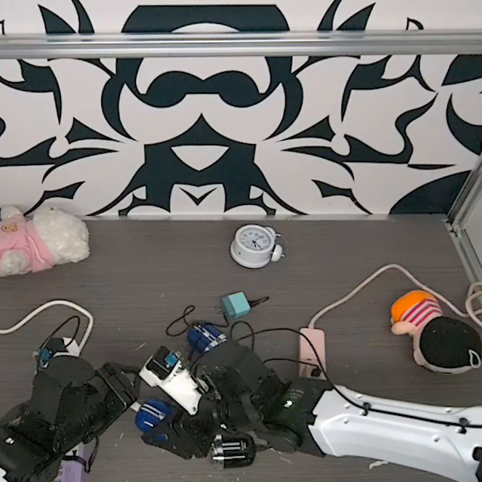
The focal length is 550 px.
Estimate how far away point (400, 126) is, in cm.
109.6
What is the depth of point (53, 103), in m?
1.042
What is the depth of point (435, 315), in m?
0.988
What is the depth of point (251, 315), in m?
1.053
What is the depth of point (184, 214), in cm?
125.6
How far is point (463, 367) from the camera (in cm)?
92.1
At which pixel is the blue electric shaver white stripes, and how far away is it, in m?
(149, 414), 0.792 m
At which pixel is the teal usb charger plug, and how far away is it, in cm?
(237, 304), 105.1 cm
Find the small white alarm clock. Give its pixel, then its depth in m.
(252, 245), 1.126 m
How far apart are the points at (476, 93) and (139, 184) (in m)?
0.679
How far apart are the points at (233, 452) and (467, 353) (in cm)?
42.2
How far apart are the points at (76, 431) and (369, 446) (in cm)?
34.1
